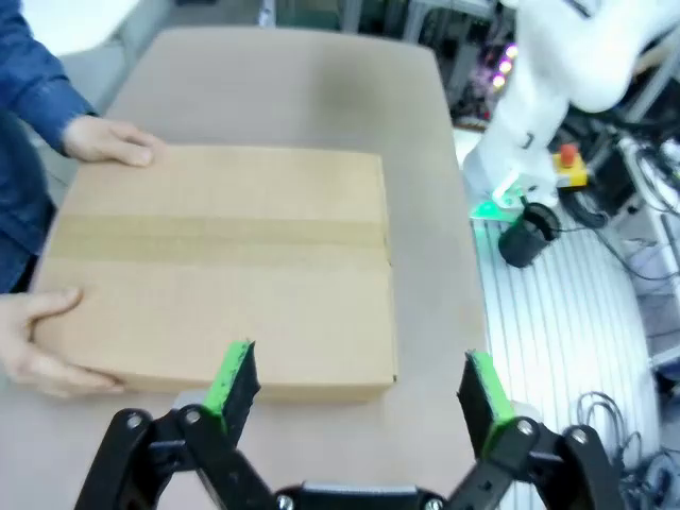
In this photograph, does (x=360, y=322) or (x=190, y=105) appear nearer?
(x=360, y=322)

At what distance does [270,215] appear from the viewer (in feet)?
1.187

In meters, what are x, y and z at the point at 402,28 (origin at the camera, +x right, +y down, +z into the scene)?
(0.263, -0.994, 1.427)

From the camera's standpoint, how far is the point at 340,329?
1.042 feet

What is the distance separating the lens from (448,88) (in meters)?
1.743

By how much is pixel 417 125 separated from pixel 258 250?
39.3cm

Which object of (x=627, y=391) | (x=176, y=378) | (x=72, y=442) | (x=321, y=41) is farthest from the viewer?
(x=321, y=41)

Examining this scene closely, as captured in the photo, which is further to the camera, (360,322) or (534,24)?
(534,24)

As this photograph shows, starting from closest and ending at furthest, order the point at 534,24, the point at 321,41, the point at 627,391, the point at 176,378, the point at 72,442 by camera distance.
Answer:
the point at 176,378
the point at 72,442
the point at 534,24
the point at 627,391
the point at 321,41

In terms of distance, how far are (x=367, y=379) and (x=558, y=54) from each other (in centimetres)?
51.3

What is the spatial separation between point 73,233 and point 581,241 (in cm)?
89.2

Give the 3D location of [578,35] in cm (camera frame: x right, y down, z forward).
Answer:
(33.2, -31.5, 39.9)

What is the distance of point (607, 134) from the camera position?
79.4 centimetres

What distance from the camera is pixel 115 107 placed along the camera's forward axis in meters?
0.560

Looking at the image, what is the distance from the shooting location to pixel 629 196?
0.730 metres

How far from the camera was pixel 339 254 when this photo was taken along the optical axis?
0.352 m

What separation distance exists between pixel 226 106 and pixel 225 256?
0.357 metres

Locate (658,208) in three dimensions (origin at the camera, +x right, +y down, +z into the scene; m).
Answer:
(0.735, -0.121, 0.671)

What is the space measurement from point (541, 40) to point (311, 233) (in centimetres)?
48.1

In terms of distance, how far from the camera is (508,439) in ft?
0.288

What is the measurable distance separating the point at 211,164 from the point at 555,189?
0.711m

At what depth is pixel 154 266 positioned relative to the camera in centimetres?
32.2

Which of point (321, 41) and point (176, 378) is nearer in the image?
point (176, 378)
